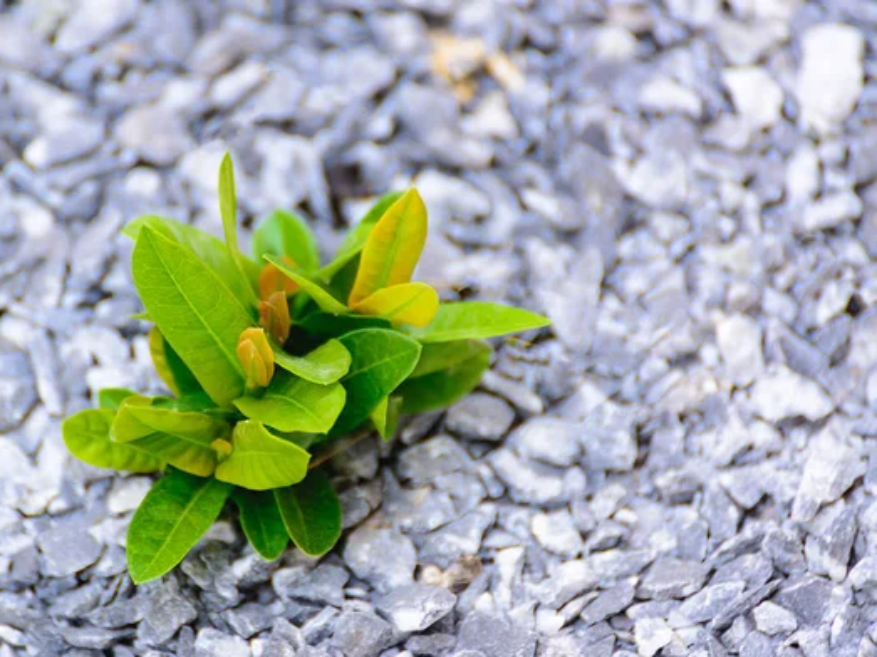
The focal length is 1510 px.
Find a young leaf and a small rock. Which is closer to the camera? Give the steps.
Young leaf: pixel (192, 312), depth ≈ 39.7 cm
Small rock: pixel (829, 74), depth ≈ 52.1 cm
Depths: 39.7 < 52.1
Closer to the camera: young leaf
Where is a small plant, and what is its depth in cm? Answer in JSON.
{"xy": [275, 371], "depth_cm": 41.5}
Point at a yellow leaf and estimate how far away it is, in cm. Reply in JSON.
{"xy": [391, 248], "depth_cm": 41.4}
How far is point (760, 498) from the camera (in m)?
0.431
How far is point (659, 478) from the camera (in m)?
0.439
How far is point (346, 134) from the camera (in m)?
0.512
